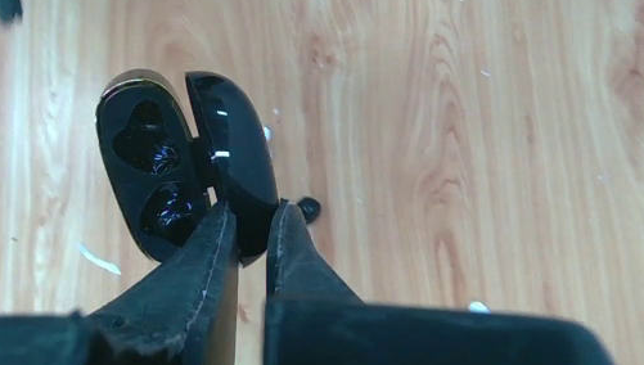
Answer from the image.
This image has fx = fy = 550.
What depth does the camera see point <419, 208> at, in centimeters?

42.3 centimetres.

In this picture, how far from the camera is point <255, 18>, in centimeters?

40.8 centimetres.

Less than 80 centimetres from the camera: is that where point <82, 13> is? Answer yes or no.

Yes.

